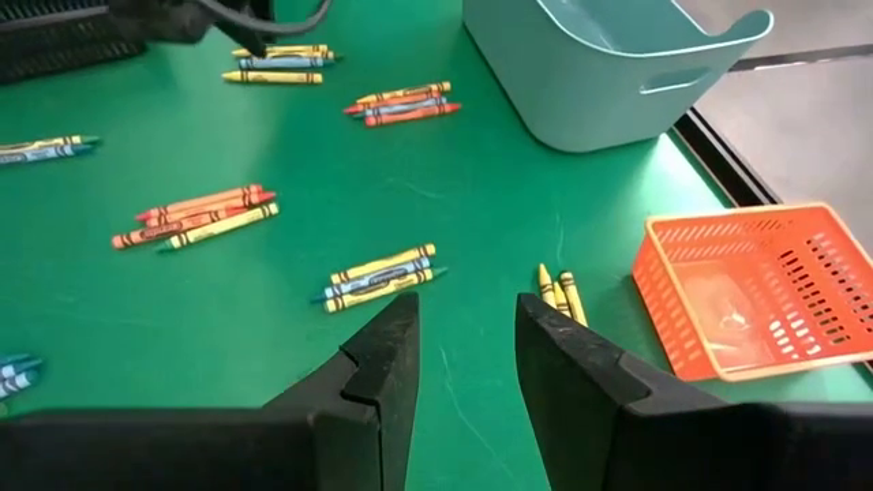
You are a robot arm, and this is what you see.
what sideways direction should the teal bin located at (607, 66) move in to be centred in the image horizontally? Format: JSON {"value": "left"}
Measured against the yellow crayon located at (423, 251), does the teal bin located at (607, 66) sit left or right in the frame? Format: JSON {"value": "right"}
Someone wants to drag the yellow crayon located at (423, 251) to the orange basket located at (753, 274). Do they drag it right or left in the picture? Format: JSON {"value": "right"}
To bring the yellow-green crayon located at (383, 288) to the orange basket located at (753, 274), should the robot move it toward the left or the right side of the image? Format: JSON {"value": "right"}
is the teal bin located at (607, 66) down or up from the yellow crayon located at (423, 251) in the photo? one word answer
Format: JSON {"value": "up"}
